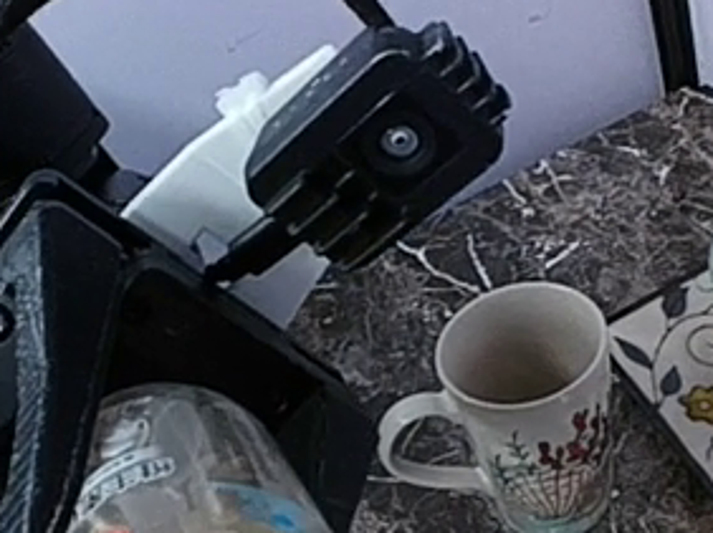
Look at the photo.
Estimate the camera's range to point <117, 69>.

About 0.681 m from the camera.

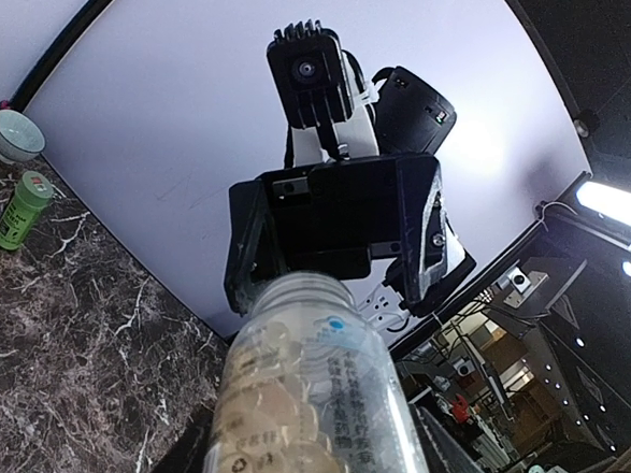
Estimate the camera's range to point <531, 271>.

About 0.791 m from the camera.

